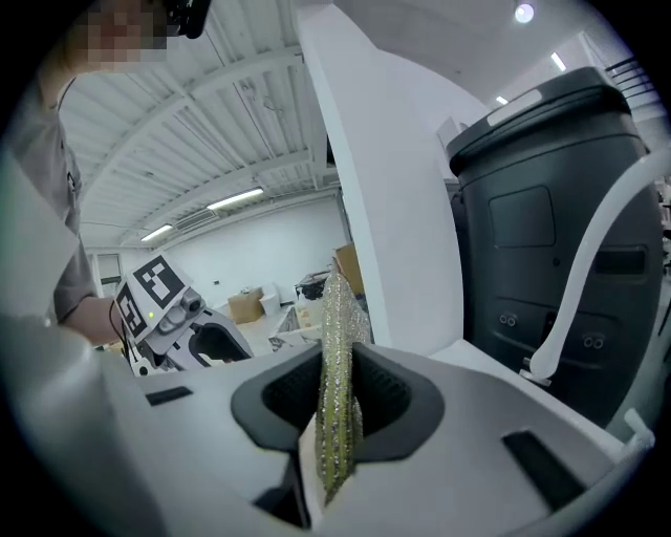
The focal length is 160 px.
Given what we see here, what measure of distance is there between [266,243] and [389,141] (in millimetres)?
4077

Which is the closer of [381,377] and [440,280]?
[381,377]

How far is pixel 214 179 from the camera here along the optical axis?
7.222 ft

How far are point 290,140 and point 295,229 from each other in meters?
2.20

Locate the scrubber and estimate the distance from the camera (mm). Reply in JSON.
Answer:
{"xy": [339, 314], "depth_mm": 98}

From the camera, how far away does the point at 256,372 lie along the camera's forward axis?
0.198 feet

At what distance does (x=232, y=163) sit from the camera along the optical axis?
6.526ft

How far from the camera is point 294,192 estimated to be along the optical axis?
3657mm

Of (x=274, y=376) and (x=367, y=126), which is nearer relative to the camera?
(x=274, y=376)

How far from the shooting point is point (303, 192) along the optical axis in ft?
11.92

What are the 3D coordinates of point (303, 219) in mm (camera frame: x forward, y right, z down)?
(3881, -905, -1193)

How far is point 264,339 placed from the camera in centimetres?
252.4

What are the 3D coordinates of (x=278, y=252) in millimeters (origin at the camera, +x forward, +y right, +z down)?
(3919, -1564, -374)

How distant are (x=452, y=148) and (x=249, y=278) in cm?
455.7

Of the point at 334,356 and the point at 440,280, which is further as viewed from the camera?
the point at 440,280

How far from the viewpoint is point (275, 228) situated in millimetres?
3843

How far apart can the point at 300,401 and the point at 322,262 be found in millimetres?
3990

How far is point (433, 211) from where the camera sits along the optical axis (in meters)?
0.35
